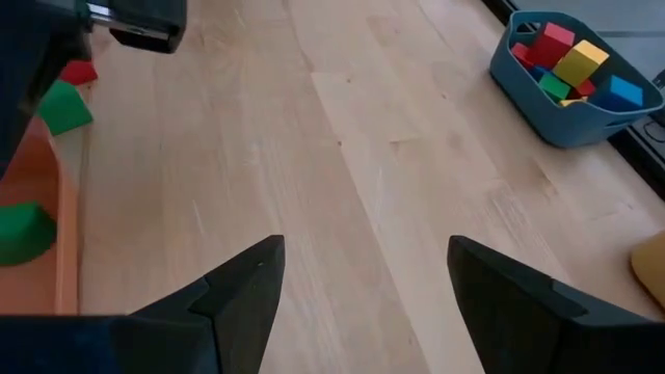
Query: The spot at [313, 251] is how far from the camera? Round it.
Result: Around 9in.
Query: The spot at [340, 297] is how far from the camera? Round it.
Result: Around 9in.
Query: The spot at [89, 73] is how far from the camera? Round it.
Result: Around 11in.
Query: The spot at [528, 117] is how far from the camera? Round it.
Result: Around 14in.
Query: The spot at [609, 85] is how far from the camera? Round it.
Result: Around 12in.
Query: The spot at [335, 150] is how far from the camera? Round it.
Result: Around 11in.
